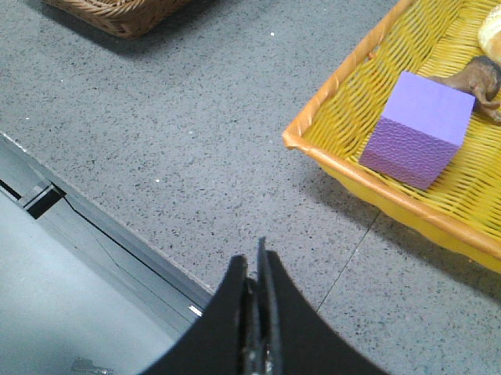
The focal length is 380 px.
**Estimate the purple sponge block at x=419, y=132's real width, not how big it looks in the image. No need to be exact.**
6 centimetres

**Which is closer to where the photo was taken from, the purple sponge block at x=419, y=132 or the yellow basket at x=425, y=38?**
the purple sponge block

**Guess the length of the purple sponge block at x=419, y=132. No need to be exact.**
8 centimetres

